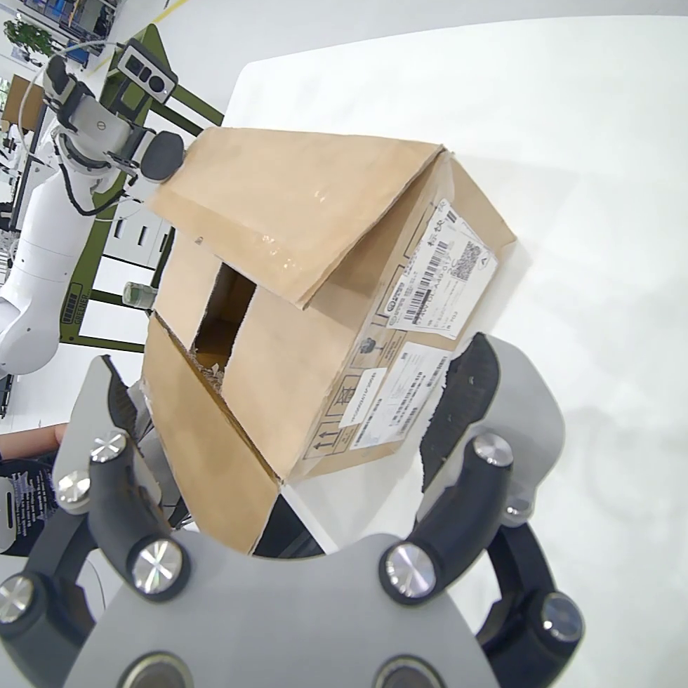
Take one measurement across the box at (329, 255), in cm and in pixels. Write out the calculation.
Real size ≈ 25.0 cm
Endpoints: (319, 473), (336, 136)
Size in pixels = √((336 - 319)² + (473 - 136)²) = 337 px
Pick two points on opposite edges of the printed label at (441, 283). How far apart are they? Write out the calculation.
Real size ≈ 8.0 cm
Endpoints: (417, 331), (470, 229)
Size in pixels = √((470 - 417)² + (331 - 229)²) = 115 px
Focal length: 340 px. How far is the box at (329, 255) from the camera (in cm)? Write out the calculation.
Distance from the camera = focal length × real size / size in pixels = 340 × 25.0 / 337 = 25.2 cm
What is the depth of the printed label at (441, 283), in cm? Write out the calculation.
Distance from the camera = focal length × real size / size in pixels = 340 × 8.0 / 115 = 23.7 cm
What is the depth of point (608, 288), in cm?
23.4
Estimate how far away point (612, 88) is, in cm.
23.7
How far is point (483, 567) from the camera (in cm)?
27.6
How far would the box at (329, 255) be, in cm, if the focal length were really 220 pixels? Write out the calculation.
Distance from the camera = focal length × real size / size in pixels = 220 × 25.0 / 337 = 16.3 cm
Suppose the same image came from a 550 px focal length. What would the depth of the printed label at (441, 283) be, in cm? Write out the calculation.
Distance from the camera = focal length × real size / size in pixels = 550 × 8.0 / 115 = 38.3 cm
